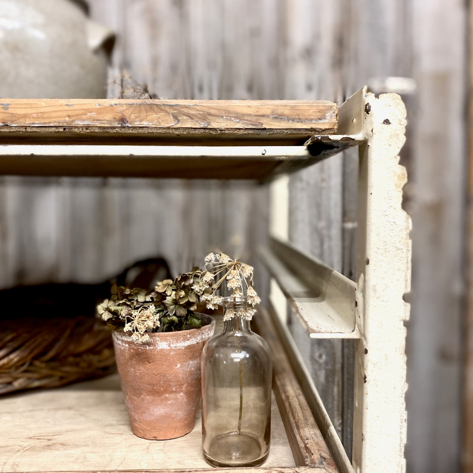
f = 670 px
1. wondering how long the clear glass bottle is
Roughly 6.4 inches.
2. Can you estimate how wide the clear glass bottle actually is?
2.6 inches wide.
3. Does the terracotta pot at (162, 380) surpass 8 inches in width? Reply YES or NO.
NO.
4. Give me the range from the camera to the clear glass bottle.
25.8 inches or so.
